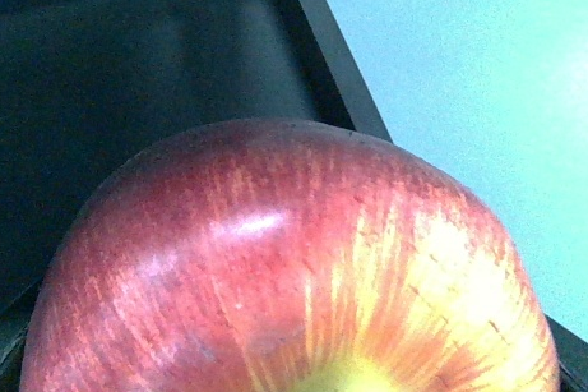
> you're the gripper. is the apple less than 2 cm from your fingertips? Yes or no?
no
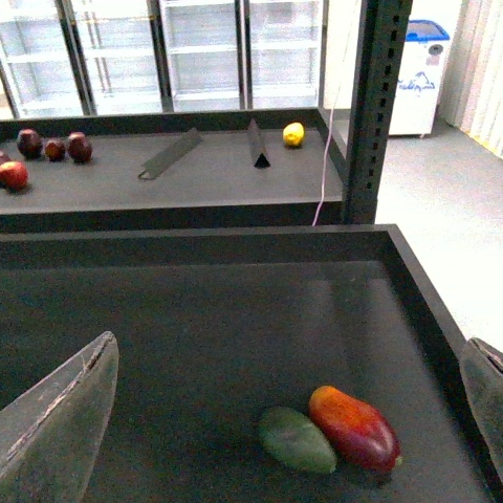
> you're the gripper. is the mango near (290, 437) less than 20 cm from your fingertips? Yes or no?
no
